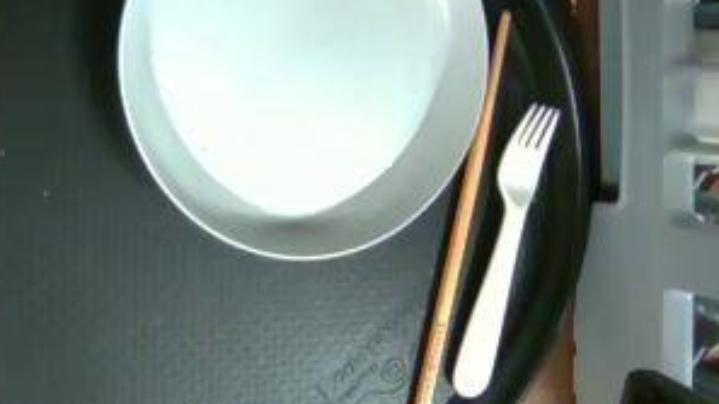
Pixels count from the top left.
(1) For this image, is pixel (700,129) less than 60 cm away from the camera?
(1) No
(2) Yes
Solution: 2
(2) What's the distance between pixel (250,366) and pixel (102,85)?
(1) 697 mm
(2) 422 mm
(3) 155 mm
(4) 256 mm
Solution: 3
